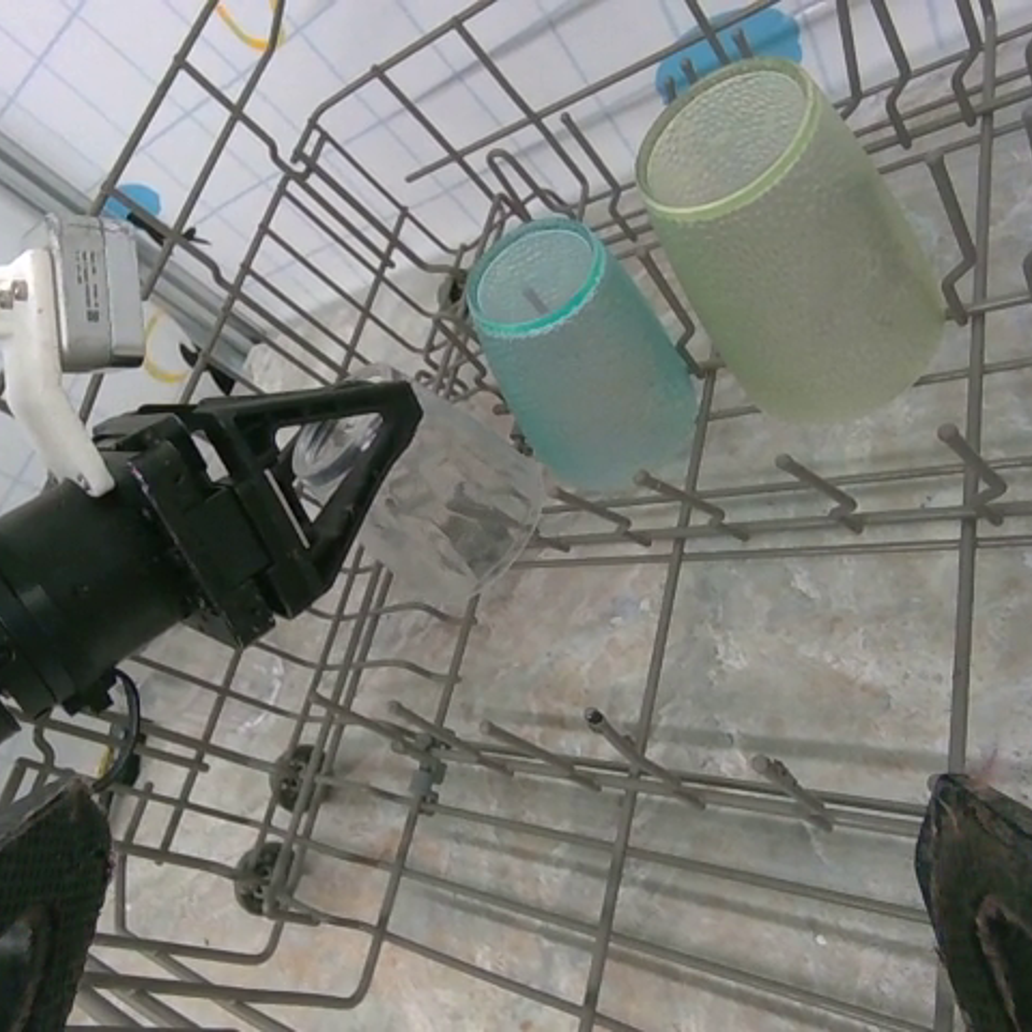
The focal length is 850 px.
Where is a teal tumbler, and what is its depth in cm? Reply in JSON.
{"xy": [592, 375], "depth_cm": 31.3}
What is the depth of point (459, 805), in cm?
40.1
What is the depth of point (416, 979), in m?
0.370
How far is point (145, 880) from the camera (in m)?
0.539
